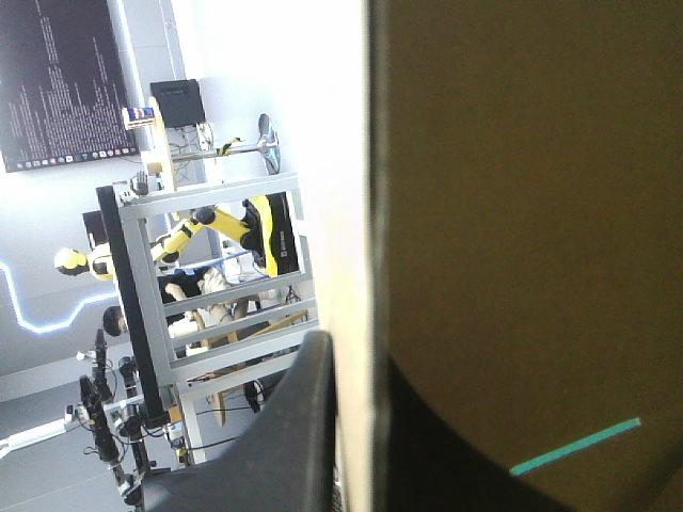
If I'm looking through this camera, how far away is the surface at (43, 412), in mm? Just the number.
3919

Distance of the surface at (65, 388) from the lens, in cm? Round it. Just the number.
411

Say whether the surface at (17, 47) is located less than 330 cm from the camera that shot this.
No.

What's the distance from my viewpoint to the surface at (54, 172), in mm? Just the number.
4350

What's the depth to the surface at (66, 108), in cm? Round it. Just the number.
445

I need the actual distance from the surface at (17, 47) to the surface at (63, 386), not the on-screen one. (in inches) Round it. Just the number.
107

